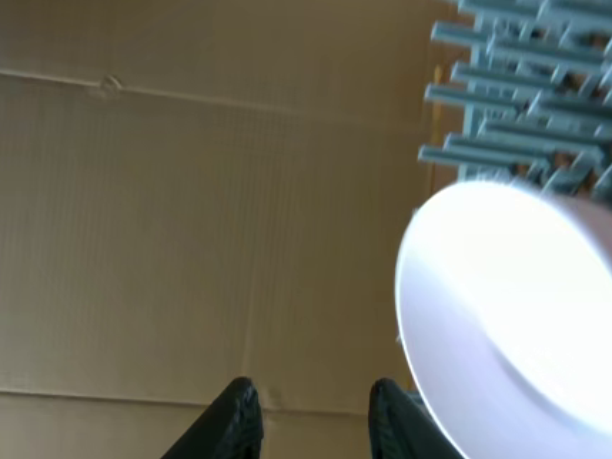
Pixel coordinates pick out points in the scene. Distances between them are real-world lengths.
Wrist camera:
1. Please estimate how far the spot at pixel (287, 194) lies from the spot at pixel (256, 133). Reply in plain English.
3.4 inches or so.
2. Please estimate how far the spot at pixel (100, 215) lies from the spot at pixel (564, 194). Reply in plain English.
19.5 inches or so.
3. Please estimate how far the spot at pixel (244, 241) lies from the spot at pixel (121, 146). Reply in plain English.
7.5 inches or so.
4. camera distance: the spot at pixel (494, 151) less than the spot at pixel (100, 215)?
Yes
5. Does the spot at pixel (121, 146) fall at a range of less than 36 inches from the camera?
Yes
6. Need to know the nearer one: the spot at pixel (287, 194) or the spot at pixel (564, 194). Reply in plain English.
Closer: the spot at pixel (564, 194)
